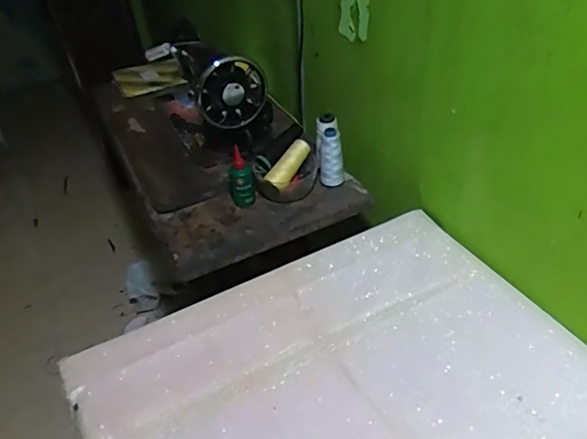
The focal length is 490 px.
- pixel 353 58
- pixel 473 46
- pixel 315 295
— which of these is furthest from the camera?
pixel 353 58

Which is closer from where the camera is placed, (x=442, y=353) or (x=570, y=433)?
(x=570, y=433)

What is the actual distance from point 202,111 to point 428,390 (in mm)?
599

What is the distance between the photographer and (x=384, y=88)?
32.67 inches

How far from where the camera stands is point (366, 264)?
2.495 ft

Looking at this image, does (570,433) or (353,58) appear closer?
(570,433)

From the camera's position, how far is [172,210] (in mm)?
914

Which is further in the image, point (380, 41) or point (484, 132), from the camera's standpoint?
point (380, 41)

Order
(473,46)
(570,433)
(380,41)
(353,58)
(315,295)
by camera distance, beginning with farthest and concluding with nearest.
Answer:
(353,58) → (380,41) → (315,295) → (473,46) → (570,433)

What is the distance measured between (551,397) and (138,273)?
1303 millimetres

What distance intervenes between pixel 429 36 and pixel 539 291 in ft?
1.26

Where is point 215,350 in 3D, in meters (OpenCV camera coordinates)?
(-0.106, 0.178, 0.671)

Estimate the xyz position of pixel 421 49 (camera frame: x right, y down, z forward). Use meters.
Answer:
(0.184, -0.244, 0.710)

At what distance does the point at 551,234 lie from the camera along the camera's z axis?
0.63 m

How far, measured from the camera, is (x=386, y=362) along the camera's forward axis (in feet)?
2.09

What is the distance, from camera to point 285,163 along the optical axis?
907 mm

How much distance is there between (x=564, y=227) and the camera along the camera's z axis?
0.61 m

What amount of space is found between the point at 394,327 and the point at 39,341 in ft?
4.58

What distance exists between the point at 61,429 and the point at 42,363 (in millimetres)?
274

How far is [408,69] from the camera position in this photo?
0.75m

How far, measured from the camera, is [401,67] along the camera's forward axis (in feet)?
2.49

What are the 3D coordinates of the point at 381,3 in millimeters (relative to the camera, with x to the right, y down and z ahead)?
(139, -341, 780)

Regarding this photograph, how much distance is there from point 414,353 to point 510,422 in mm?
134
